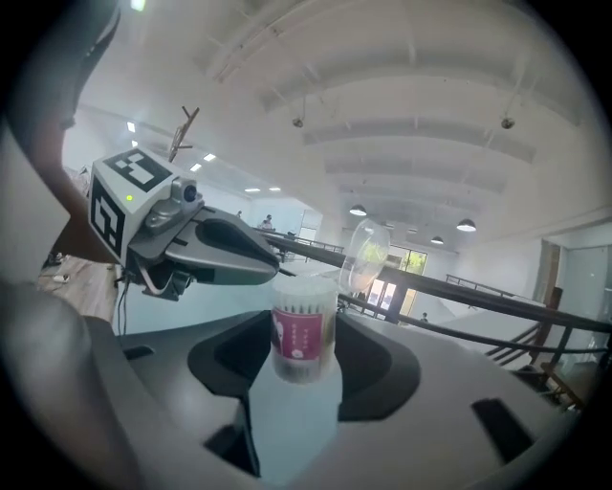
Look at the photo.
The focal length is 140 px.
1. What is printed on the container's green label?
The label is pink, with white printing.
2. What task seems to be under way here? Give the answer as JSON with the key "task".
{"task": "using two grippers to open or close the clear lid of a small container"}
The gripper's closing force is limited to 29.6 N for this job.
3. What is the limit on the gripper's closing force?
The closing force is limited to 29.6 N.
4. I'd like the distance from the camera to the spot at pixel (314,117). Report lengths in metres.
Estimated at 2.82 m.
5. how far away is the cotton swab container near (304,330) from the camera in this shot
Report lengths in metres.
About 0.08 m from the camera.
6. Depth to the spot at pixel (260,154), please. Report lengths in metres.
I'd estimate 3.22 m.
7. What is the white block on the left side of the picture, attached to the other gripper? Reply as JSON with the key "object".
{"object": "cube with black-and-white square markers"}
